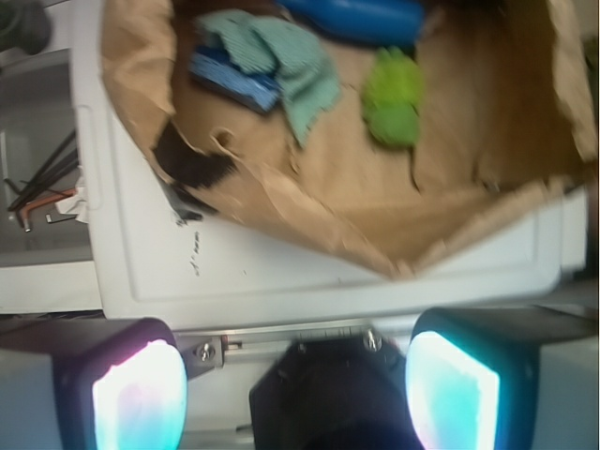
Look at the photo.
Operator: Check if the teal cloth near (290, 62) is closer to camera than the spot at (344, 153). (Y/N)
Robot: Y
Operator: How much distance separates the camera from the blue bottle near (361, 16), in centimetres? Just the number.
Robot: 19.1
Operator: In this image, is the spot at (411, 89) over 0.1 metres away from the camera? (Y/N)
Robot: Y
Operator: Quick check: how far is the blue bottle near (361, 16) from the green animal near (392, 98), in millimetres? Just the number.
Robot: 56
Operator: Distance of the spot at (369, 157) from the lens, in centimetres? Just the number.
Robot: 21.9
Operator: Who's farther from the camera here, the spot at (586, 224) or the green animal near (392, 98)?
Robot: spot at (586, 224)
